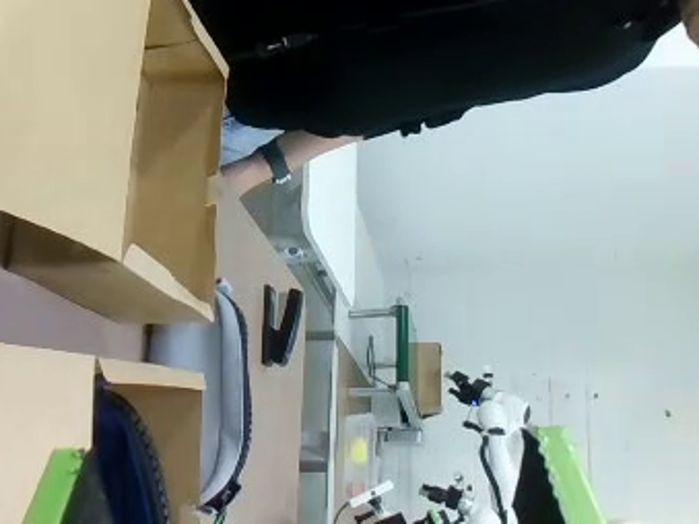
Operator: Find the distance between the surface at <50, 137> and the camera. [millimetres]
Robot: 393 mm
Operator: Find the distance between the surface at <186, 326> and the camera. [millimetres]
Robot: 710 mm
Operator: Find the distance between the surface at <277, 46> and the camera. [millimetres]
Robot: 821 mm
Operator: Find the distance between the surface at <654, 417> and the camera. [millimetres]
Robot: 3381 mm
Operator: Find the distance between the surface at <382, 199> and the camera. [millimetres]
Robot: 3432 mm
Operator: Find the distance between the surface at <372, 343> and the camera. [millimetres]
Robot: 2493 mm
